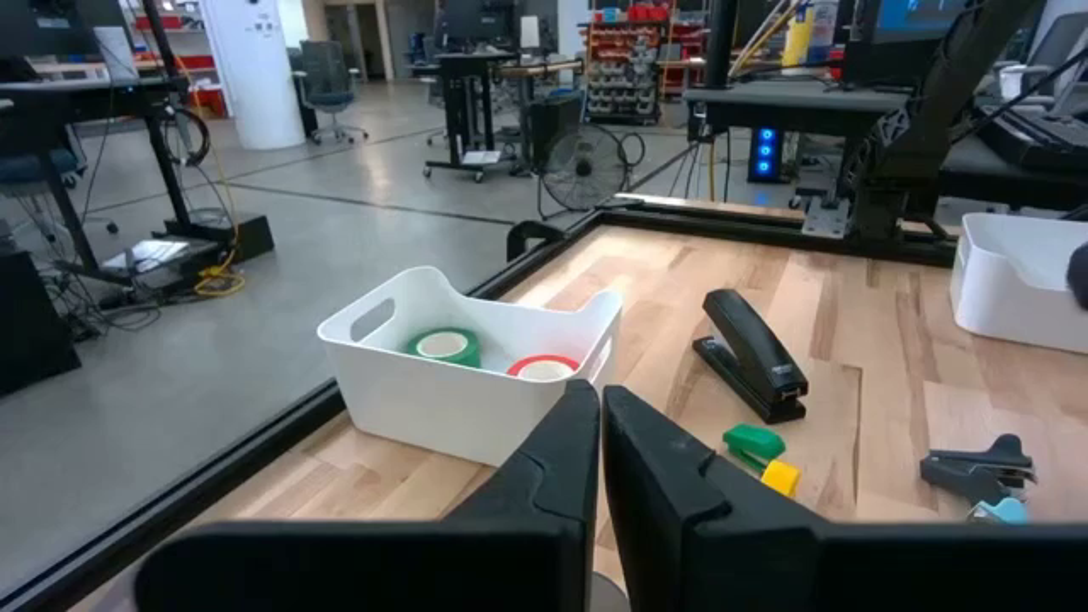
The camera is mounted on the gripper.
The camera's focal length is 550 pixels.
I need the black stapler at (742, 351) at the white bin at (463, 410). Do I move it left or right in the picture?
Left

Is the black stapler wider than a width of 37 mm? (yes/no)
Yes

